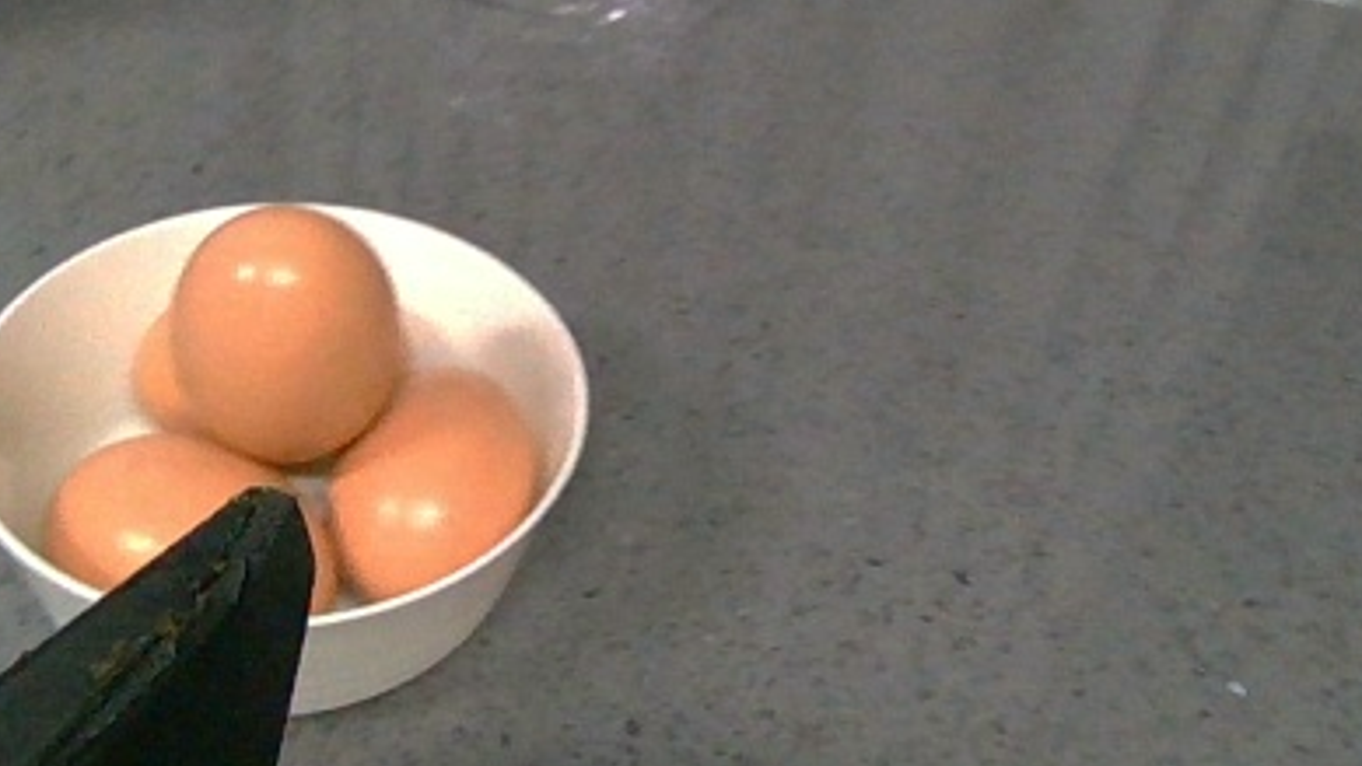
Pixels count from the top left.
(1) Please report the distance between the lens and the bowl near <47, 396>. Measure in cm. A rough figure will do. Don't use digits.
Solution: Twenty-eight centimetres
(2) For my lab report, what is the width of the egg near <435, 484>? Measure in cm. A rough figure will do. Don't use digits.
Solution: Five centimetres
